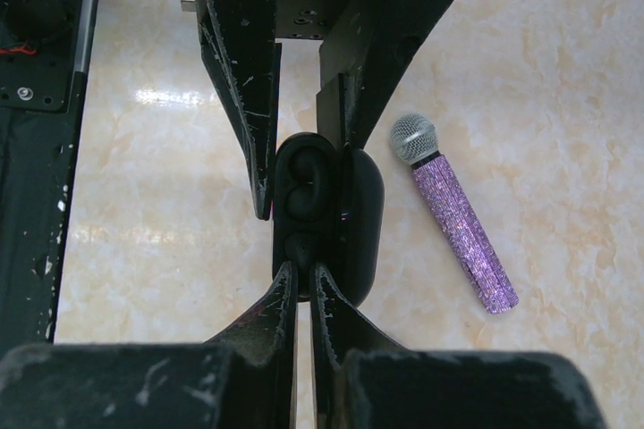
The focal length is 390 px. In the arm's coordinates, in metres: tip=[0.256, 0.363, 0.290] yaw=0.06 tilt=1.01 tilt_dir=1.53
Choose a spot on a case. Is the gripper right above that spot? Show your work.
Case: pixel (304, 210)
Going straight down, the gripper lands at: (267, 268)
Gap right in the picture: about -0.004 m
Gap up in the picture: about 0.021 m
Picture right, in the arm's axes = (cos(yaw), sin(yaw)) = (cos(0.06), sin(0.06)) = (0.998, 0.060)
Picture up, in the arm's axes = (-sin(yaw), cos(yaw)) = (-0.060, 0.998)
Move = gap right * picture right + gap up * picture up = -0.004 * (0.998, 0.060) + 0.021 * (-0.060, 0.998) = (-0.005, 0.021) m
Goal = tip + move = (0.256, 0.363) + (-0.005, 0.021) = (0.251, 0.384) m
Length of the move = sqrt((-0.005)^2 + 0.021^2) = 0.022 m
Lined up (within 0.02 m)? 0.022 >= 0.02, so no
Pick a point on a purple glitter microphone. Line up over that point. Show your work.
Purple glitter microphone: pixel (452, 210)
Going straight down, the gripper lands at: (267, 268)
Gap right in the picture: about 0.192 m
Gap up in the picture: about 0.063 m
Picture right, in the arm's axes = (cos(yaw), sin(yaw)) = (cos(0.06), sin(0.06)) = (0.998, 0.060)
Picture up, in the arm's axes = (-sin(yaw), cos(yaw)) = (-0.060, 0.998)
Move = gap right * picture right + gap up * picture up = 0.192 * (0.998, 0.060) + 0.063 * (-0.060, 0.998) = (0.188, 0.074) m
Goal = tip + move = (0.256, 0.363) + (0.188, 0.074) = (0.444, 0.437) m
Length of the move = sqrt(0.188^2 + 0.074^2) = 0.202 m
Lined up before the move (within 0.02 m)? 0.202 >= 0.02, so no
